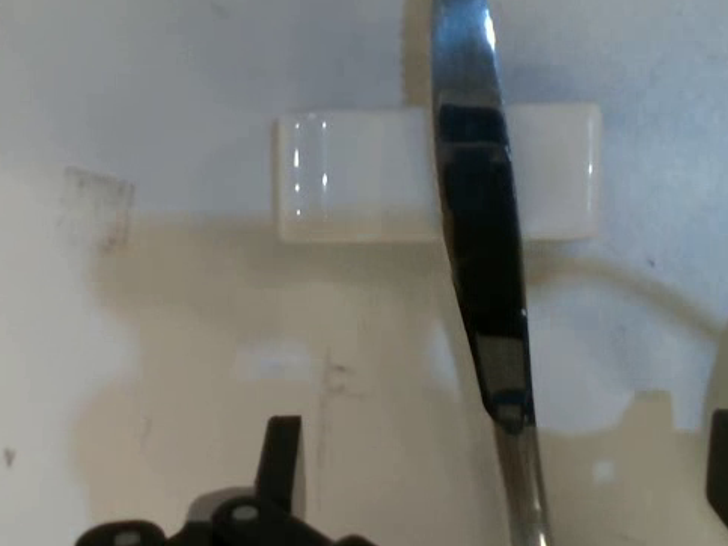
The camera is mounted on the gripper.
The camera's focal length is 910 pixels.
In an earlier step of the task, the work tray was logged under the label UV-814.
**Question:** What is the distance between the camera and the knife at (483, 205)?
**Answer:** approximately 0.206 m

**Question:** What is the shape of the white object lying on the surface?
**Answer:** Rectangular with slightly rounded corners

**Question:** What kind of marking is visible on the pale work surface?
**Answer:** Faint dark smudges and scuffs

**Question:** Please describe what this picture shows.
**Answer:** A shiny metal knife lies across a glossy white rectangular block on a pale, scuffed surface, with black gripper parts visible near the lower edges.

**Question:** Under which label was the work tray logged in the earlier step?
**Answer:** The work tray was logged under the label UV-814.

